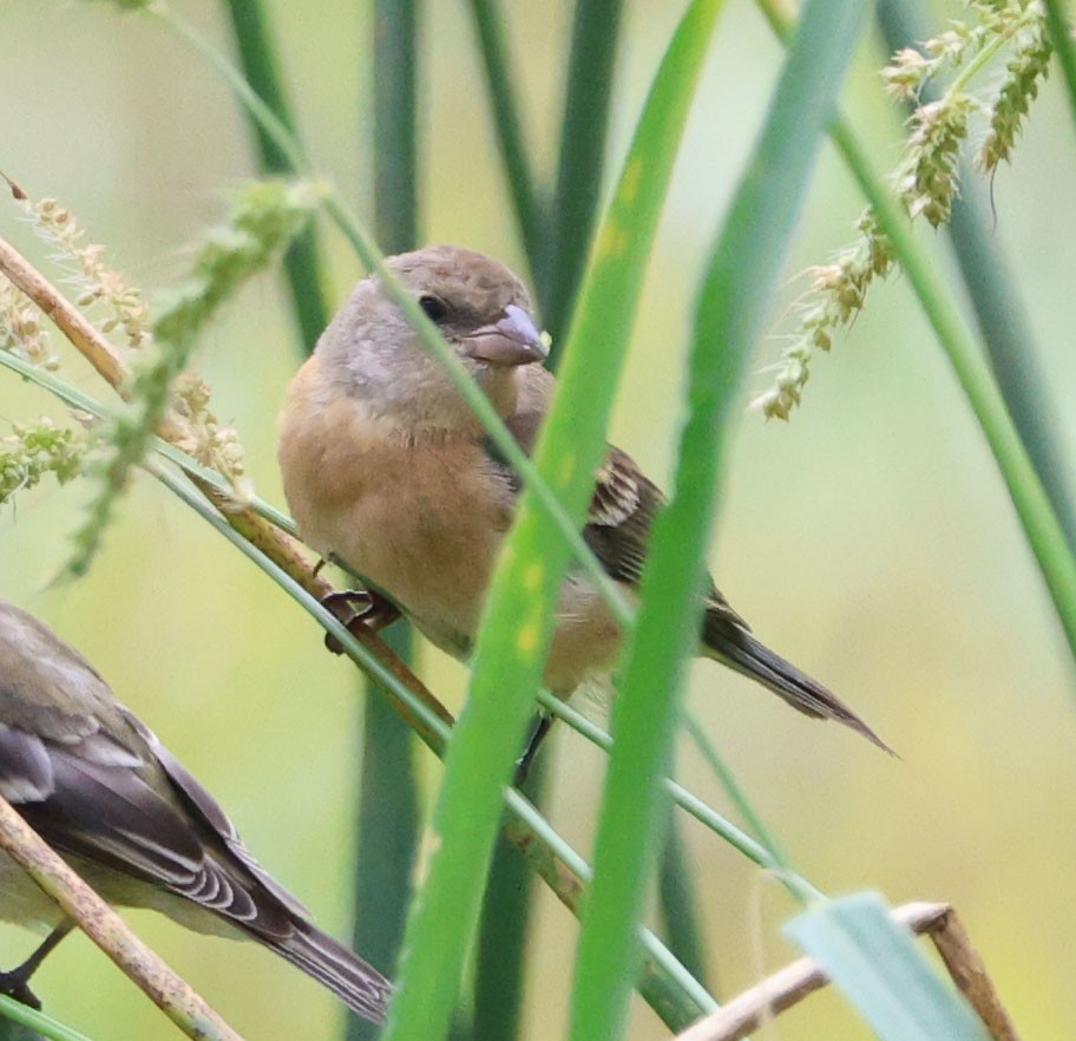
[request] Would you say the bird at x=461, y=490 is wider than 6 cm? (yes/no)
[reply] No
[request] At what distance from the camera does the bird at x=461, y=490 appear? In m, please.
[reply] About 0.381 m
